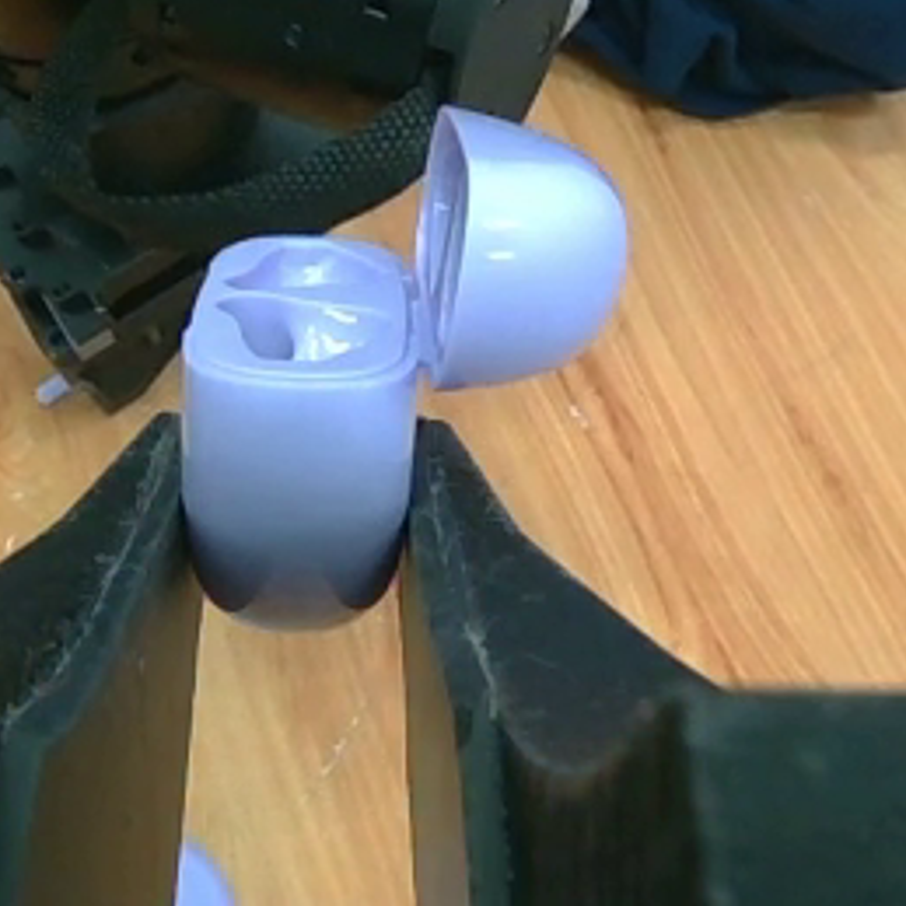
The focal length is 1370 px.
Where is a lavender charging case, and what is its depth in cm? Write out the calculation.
Position in the image: (316, 337)
Edge pixels: (193, 553), (541, 133)
Size in the image = √((541 - 193)² + (553 - 133)²) = 545 px
Real size ≈ 4.8 cm
Distance = focal length × real size / size in the image = 1370 × 4.8 / 545 = 12.1 cm
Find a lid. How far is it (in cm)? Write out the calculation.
Position in the image: (526, 239)
Edge pixels: (521, 127), (521, 376)
Size in the image = 376 - 127 = 249 px
Real size ≈ 2.2 cm
Distance = focal length × real size / size in the image = 1370 × 2.2 / 249 = 12.1 cm
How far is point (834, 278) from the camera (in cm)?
53.5
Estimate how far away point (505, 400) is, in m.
0.451
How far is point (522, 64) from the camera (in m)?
0.230
